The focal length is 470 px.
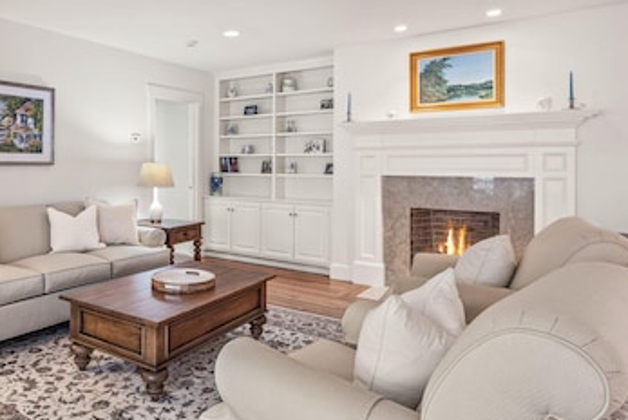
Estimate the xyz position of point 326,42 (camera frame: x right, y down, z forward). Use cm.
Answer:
(9, -176, 499)

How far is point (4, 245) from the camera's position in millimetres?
3315

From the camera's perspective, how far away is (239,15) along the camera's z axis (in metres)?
3.85

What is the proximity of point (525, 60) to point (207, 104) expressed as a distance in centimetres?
361

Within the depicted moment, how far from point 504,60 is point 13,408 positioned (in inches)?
183

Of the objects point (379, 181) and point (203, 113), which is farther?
point (203, 113)

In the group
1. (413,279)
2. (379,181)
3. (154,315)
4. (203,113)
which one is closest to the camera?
(154,315)

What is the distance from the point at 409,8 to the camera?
397 centimetres

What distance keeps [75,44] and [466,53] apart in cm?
375

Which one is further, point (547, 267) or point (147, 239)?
point (147, 239)

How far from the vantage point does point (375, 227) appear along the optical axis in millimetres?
5187

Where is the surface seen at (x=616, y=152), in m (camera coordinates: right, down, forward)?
(2.33, -0.48, 4.39)

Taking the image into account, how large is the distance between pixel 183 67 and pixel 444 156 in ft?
10.6

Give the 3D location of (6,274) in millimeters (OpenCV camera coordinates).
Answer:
(-2069, 440, 2861)

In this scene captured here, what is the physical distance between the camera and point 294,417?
1.32 meters

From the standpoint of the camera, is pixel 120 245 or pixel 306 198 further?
pixel 306 198

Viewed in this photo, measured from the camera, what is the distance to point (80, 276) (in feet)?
10.7

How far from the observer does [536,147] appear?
452cm

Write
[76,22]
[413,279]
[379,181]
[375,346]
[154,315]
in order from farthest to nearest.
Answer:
[379,181]
[76,22]
[413,279]
[154,315]
[375,346]

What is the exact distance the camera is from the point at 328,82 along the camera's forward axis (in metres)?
5.84

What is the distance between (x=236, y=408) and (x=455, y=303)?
759mm

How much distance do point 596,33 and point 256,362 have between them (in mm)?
4229

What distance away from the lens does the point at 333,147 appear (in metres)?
5.43
